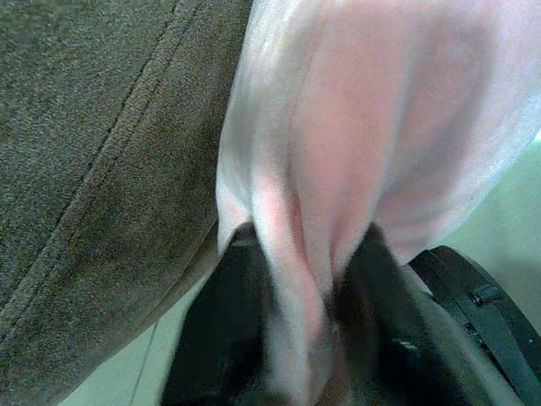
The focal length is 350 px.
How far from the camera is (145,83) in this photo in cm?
11.8

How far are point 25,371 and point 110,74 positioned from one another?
0.358ft

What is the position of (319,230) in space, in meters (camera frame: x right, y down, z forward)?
(0.010, 0.006, 0.073)

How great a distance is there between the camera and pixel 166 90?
0.405ft

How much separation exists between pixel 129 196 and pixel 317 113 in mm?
86

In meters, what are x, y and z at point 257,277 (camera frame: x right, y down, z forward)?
(-0.003, 0.014, 0.067)

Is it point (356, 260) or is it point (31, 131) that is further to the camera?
point (31, 131)

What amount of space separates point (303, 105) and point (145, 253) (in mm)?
110

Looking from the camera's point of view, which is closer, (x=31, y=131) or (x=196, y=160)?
(x=31, y=131)

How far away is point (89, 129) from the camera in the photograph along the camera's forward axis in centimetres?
10.8

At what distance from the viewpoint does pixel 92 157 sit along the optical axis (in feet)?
0.363

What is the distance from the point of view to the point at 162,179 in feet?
0.435

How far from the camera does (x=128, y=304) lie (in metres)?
0.158

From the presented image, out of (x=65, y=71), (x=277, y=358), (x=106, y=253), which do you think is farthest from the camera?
(x=106, y=253)

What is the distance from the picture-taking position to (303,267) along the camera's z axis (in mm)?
71

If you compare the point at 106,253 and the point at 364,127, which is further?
the point at 106,253

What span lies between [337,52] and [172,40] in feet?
0.252

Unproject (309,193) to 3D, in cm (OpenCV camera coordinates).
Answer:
(0.8, -0.2, 7.1)

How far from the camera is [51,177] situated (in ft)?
0.347

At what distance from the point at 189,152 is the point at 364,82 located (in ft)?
0.284

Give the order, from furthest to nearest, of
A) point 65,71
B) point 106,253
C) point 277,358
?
point 106,253 > point 65,71 > point 277,358

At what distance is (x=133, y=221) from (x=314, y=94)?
0.312 feet

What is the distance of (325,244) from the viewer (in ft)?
0.243
